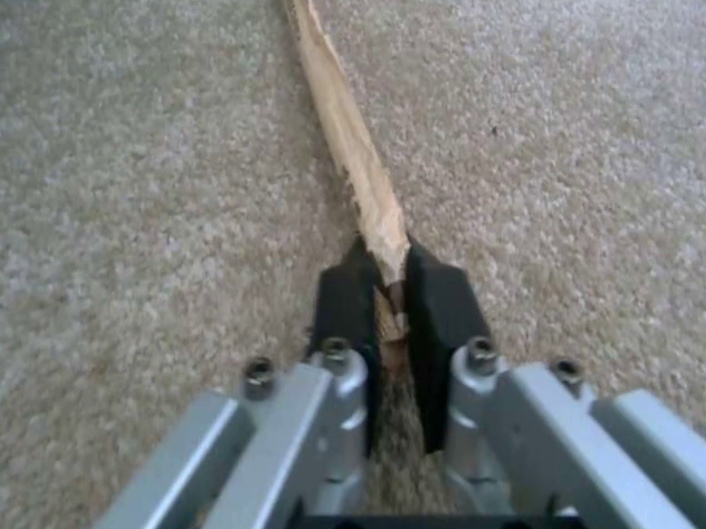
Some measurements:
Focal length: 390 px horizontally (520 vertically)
In this picture, how far from the camera is the wooden stick at x=344, y=130? [centimeters] Digits only.
14.7
Say the depth of the surface at x=56, y=140. [centimeters] Digits only.
15.4
Length of the straight line joining the wooden stick at x=344, y=130 and the surface at x=56, y=140? [centimeters] Digits only.
11.6
Estimate the real-world distance between the surface at x=41, y=208 and the surface at x=12, y=69. [centimeters] Digits only.
7.4
Report the depth value at the surface at x=162, y=427. [centimeters] Digits only.
10.7
What is the distance between the camera and the surface at x=12, y=69? [centimeters] Digits only.
17.3
